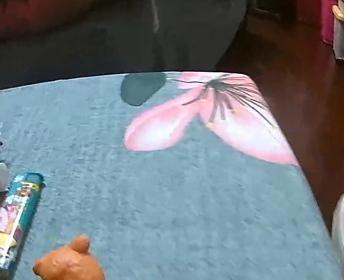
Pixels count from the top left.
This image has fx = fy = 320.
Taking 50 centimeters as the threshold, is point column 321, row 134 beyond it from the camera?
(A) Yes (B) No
(A)
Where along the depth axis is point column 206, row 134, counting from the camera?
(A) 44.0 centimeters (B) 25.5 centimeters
(B)
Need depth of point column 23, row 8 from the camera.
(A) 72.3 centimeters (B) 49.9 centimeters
(B)
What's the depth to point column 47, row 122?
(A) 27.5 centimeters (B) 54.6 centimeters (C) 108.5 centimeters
(A)
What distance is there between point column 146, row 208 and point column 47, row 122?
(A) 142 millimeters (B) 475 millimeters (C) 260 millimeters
(A)
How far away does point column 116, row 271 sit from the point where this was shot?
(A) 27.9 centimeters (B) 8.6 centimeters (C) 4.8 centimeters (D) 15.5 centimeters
(D)
